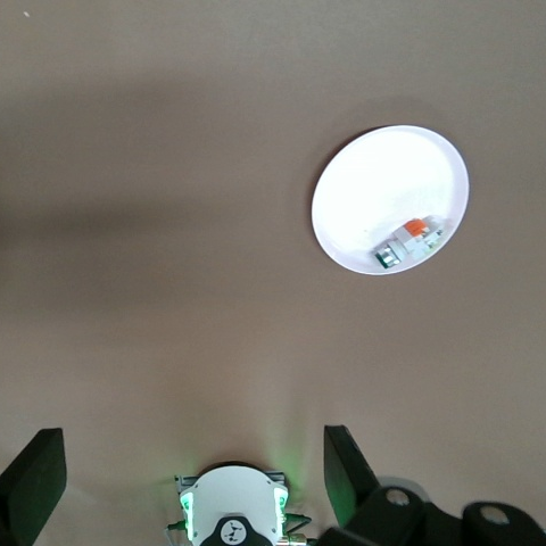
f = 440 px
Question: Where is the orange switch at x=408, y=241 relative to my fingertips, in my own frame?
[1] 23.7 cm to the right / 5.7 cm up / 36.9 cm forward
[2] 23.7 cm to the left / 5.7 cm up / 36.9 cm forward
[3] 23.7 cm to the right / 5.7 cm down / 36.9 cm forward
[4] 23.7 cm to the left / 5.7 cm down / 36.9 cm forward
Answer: 1

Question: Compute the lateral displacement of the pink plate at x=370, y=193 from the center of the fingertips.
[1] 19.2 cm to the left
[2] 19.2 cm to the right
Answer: 2

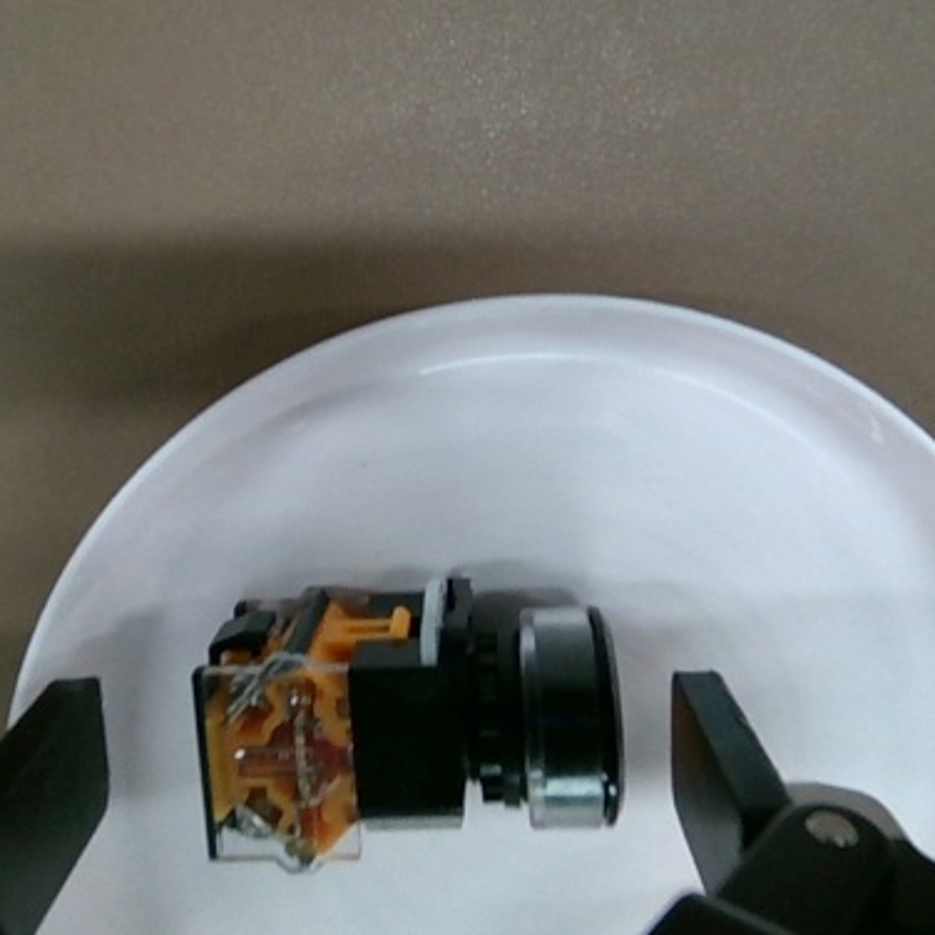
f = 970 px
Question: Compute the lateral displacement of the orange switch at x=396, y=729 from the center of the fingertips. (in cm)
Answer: 0.2 cm to the right

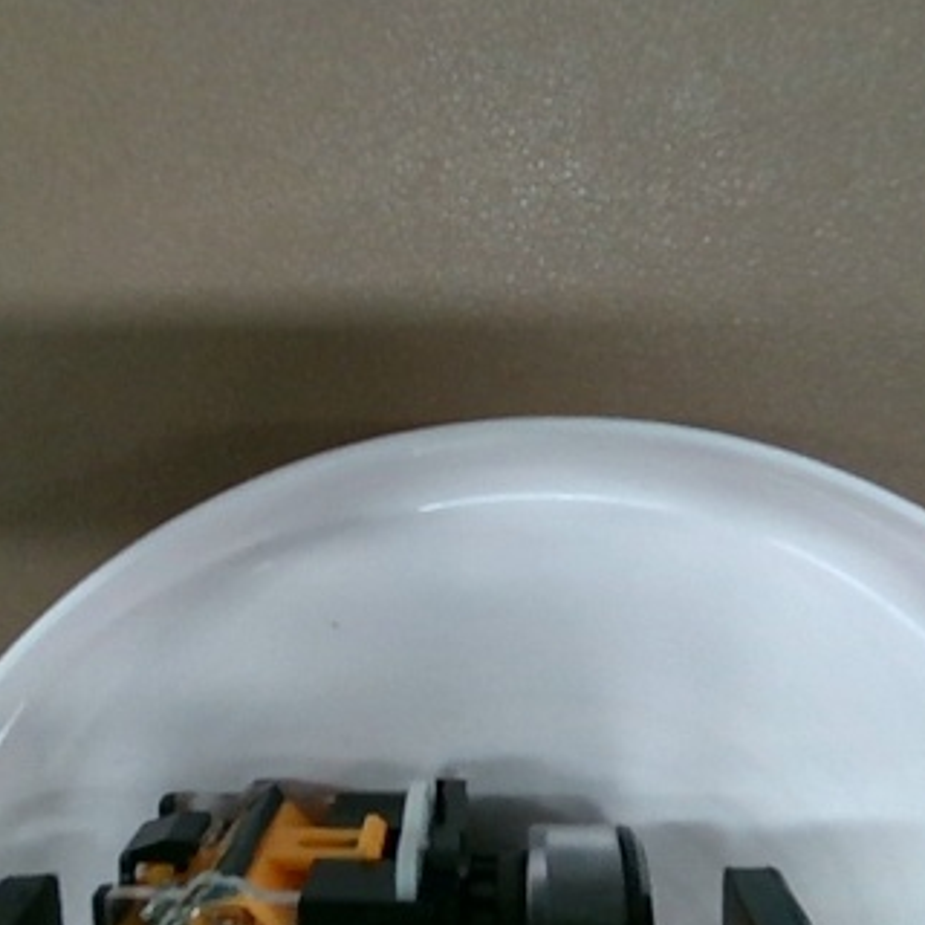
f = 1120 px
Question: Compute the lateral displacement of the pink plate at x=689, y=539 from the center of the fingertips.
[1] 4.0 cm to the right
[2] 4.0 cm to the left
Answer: 1

